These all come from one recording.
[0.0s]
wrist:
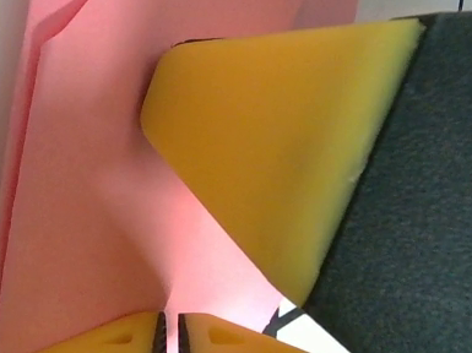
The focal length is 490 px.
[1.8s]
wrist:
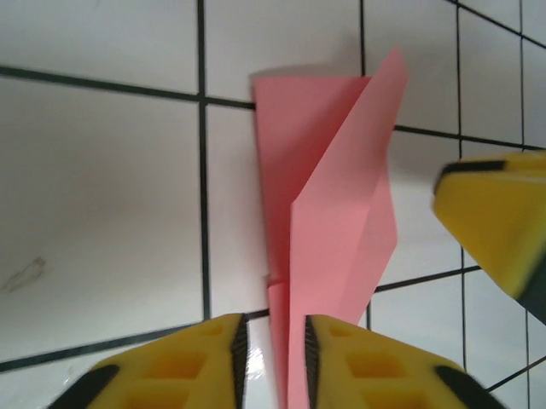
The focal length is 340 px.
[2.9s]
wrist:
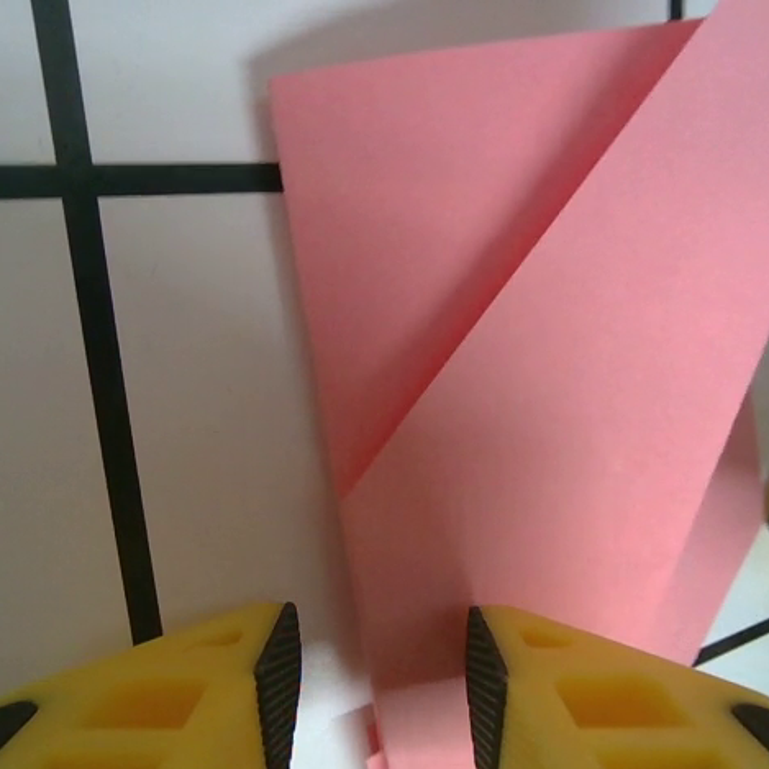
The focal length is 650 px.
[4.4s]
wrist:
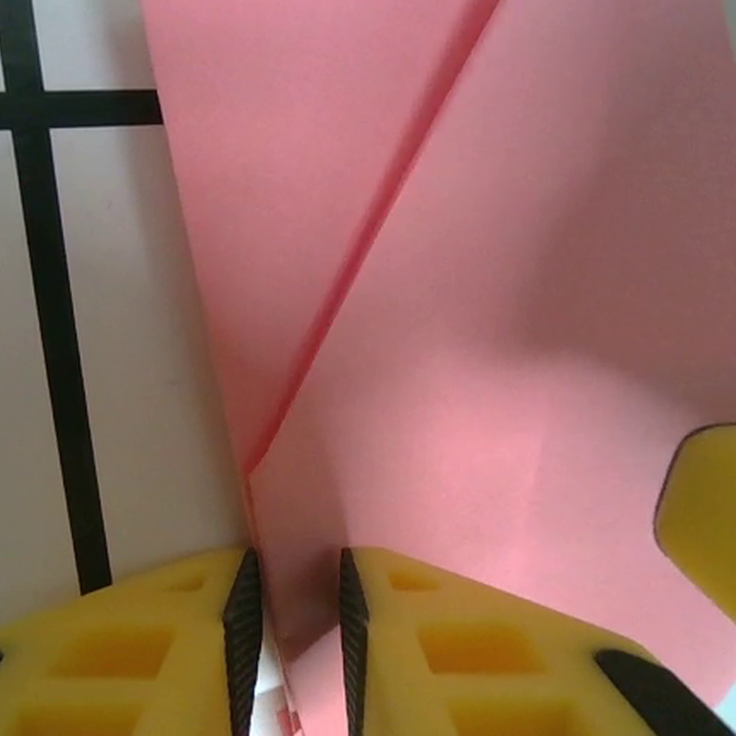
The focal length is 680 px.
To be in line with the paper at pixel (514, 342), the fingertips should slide 3.1 centimeters right.
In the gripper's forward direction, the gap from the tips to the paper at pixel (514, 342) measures 1.9 centimeters.
